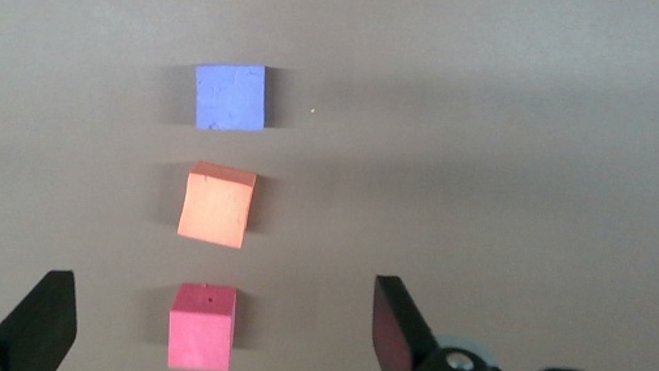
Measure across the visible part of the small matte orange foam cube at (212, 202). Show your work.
True size ≈ 5.9 cm
Edges: (185, 197), (248, 210)
Size in pixels = √((248 - 185)² + (210 - 197)²) = 64 px
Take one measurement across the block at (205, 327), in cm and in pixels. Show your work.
True size ≈ 6.1 cm
Edges: (170, 325), (233, 330)
Size in pixels = √((233 - 170)² + (330 - 325)²) = 63 px
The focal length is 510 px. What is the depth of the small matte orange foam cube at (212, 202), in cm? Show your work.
Distance = focal length · true size / size in pixels = 510 · 5.9 / 64 = 47.0 cm
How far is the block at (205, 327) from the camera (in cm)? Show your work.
Distance = focal length · true size / size in pixels = 510 · 6.1 / 63 = 49.4 cm
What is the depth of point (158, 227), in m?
0.53
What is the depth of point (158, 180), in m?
0.53
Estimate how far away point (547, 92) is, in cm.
50.4
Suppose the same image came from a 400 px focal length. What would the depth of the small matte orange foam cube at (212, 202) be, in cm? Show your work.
Distance = focal length · true size / size in pixels = 400 · 5.9 / 64 = 36.9 cm
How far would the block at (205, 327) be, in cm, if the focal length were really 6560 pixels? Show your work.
Distance = focal length · true size / size in pixels = 6560 · 6.1 / 63 = 635.2 cm
